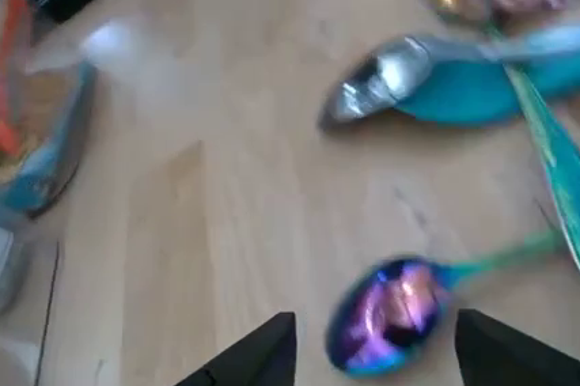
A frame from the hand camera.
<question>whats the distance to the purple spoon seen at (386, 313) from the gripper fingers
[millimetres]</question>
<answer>19 mm from the fingertips.</answer>
